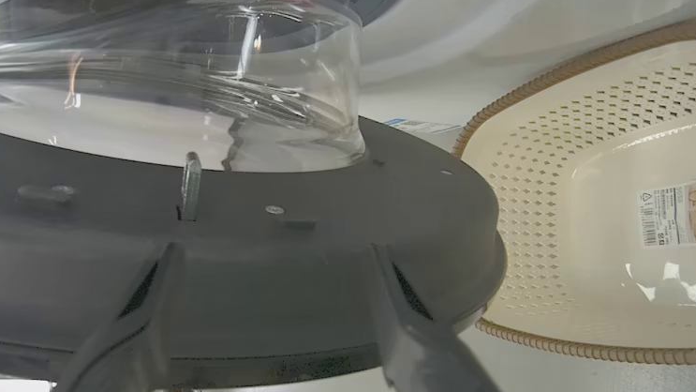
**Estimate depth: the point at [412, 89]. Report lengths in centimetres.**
It's 53.2 centimetres away.

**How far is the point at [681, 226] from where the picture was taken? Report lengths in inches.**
The camera is 18.7 inches from the point at [681, 226].

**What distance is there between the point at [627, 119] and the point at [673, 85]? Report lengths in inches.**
Close to 2.9 inches.

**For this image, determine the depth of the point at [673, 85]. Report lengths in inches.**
Maybe 17.2 inches.

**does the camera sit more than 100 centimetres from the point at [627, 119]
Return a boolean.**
false

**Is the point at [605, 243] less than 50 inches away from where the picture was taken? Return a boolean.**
true

